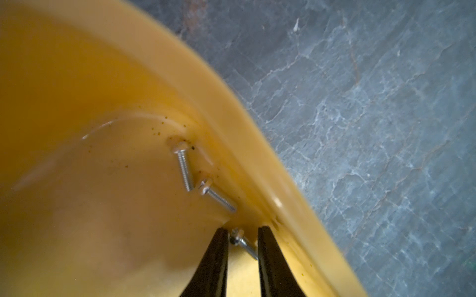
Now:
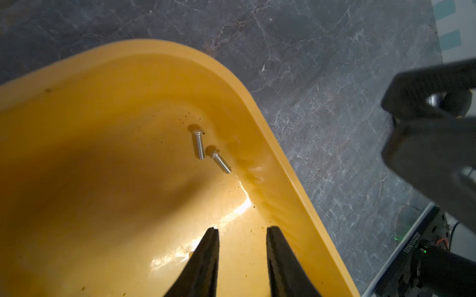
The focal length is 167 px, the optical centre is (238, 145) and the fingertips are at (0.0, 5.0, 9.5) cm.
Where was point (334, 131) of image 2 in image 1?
[422, 127]
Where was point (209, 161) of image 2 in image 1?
[201, 197]
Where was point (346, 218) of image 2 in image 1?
[427, 261]
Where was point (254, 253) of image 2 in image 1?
out of view
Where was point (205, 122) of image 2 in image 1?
[193, 130]
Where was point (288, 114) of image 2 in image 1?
[339, 105]
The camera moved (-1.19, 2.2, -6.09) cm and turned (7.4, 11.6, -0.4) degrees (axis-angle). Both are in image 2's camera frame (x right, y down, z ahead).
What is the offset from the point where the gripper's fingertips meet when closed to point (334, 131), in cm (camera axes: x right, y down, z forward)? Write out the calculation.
Match in image 1: (422, 127)
Lens distortion: small
With the camera's turn undone = (422, 127) rotated by (-7.4, -11.6, 0.4) degrees = (360, 151)
Disparity in x = 360 − 334 = 26 px
Pixels from centre = 360 − 238 = 122 px
Depth = (focal length × move right − pixels from centre × move ahead) ÷ disparity = (167 × (-1.19) − 122 × (-6.09)) ÷ 26 = (-198.73 − (-742.98)) ÷ 26 = 544.25 ÷ 26 = 20.9 cm
Right of the camera ≈ 12.0 cm
Down from the camera ≈ -1.6 cm
From the fingertips = (right, down, depth) − fingertips = (12.0, -1.6, 20.9) − (0.0, 5.0, 9.5) = (12.0, -6.6, 11.4) cm
Would the fingertips close on that exact spot? no
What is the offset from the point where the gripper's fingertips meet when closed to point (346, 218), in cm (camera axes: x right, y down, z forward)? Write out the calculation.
Match in image 1: (427, 261)
Lens distortion: small
With the camera's turn undone = (427, 261) rotated by (-7.4, -11.6, 0.4) degrees = (375, 271)
Disparity in y = 271 − 218 = 53 px
Pixels from centre = 271 − 145 = 126 px
Depth = (focal length × move down − pixels from centre × move ahead) ÷ disparity = (167 × 2.2 − 126 × (-6.09)) ÷ 53 = (367.4 − (-767.34)) ÷ 53 = 1134.74 ÷ 53 = 21.4 cm
Right of the camera ≈ 13.8 cm
Down from the camera ≈ 8.8 cm
From the fingertips = (right, down, depth) − fingertips = (13.8, 8.8, 21.4) − (0.0, 5.0, 9.5) = (13.8, 3.8, 11.9) cm
Would the fingertips close on that exact spot? no
